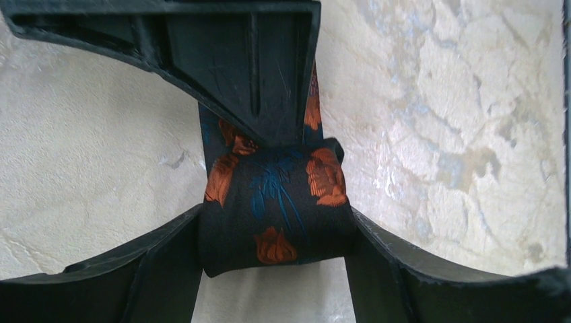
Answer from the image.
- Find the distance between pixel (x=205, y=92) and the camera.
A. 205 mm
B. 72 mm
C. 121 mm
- C.
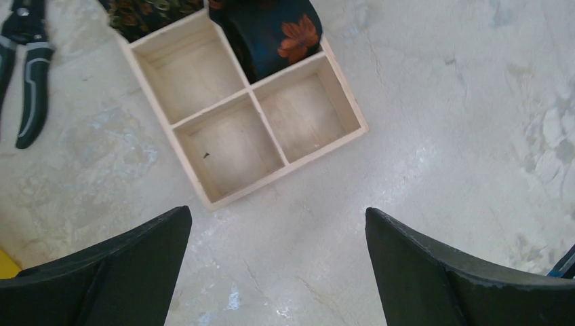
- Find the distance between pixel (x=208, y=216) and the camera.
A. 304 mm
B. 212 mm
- A.
